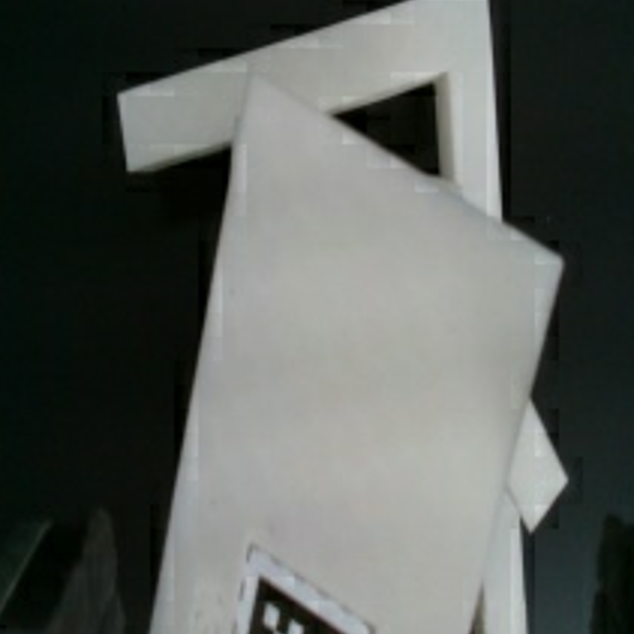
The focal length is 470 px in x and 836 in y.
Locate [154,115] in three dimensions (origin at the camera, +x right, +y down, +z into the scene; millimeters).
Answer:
(-75, -52, 220)

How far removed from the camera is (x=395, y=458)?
0.286 ft

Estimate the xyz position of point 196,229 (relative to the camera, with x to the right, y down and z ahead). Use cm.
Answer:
(-6.4, -2.6, 25.4)

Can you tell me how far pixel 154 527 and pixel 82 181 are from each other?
4.46 inches

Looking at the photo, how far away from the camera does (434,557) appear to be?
8.8cm

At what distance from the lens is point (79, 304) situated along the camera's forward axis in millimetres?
260

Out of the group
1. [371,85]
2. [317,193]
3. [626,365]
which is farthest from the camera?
[626,365]

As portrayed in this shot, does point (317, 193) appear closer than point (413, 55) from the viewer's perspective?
Yes

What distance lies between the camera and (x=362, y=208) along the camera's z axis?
8.3 centimetres

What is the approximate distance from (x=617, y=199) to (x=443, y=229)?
0.700 ft

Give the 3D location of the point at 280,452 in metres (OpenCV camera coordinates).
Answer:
(-0.007, 0.014, 0.089)

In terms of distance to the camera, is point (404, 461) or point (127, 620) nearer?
point (404, 461)

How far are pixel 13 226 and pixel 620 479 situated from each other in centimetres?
33.8

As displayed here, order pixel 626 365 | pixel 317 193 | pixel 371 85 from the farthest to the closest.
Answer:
pixel 626 365 → pixel 371 85 → pixel 317 193

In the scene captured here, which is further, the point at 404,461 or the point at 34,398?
the point at 34,398

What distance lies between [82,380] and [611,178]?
0.948 feet

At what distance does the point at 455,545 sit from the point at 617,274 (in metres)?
0.213

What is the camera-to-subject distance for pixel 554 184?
0.246m

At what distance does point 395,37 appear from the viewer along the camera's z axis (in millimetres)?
216

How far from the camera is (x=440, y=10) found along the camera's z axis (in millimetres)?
217

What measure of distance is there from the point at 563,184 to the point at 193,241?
0.641 ft

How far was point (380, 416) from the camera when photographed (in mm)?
87

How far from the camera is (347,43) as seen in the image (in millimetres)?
213
